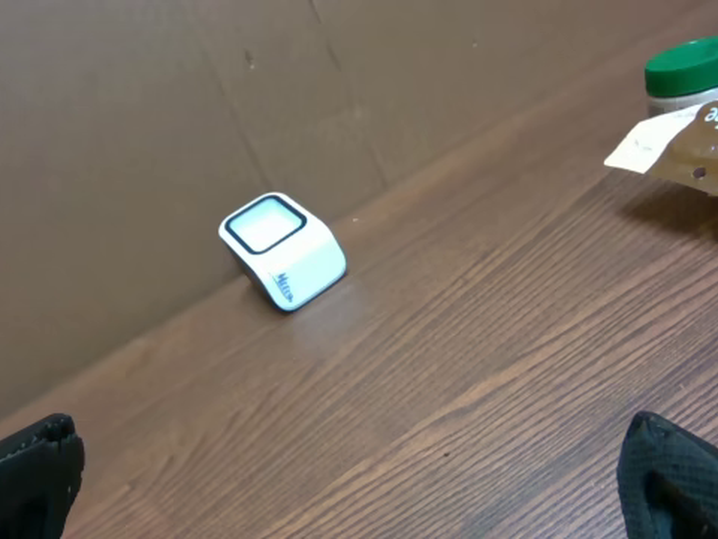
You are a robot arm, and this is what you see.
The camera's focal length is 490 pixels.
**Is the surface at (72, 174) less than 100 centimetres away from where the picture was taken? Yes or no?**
Yes

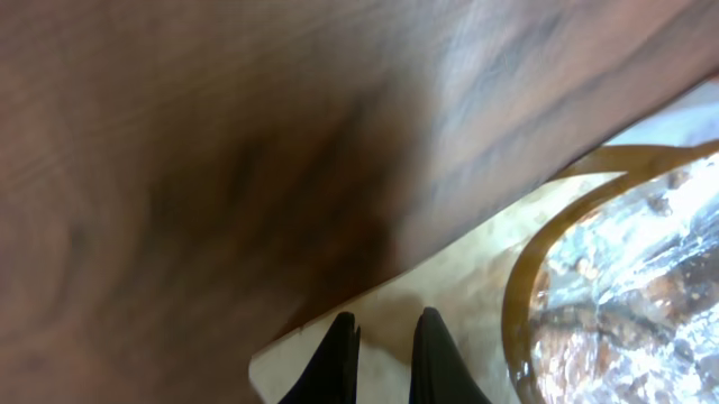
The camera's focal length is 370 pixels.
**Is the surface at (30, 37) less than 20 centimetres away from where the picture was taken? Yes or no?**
Yes

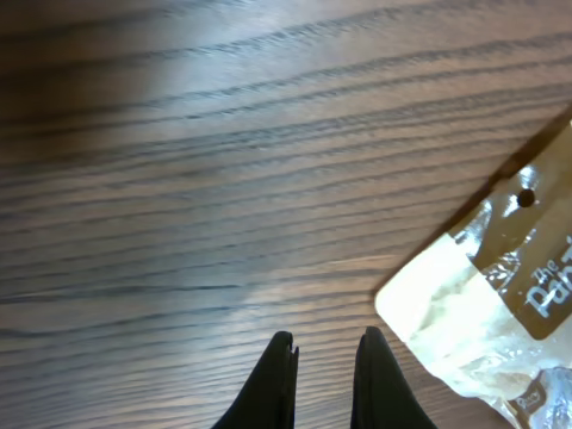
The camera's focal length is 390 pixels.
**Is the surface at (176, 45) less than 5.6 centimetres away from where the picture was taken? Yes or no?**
No

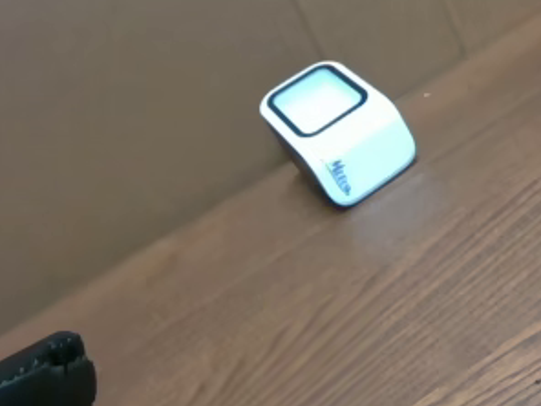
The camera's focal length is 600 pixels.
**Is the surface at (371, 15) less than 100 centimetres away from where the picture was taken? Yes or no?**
Yes

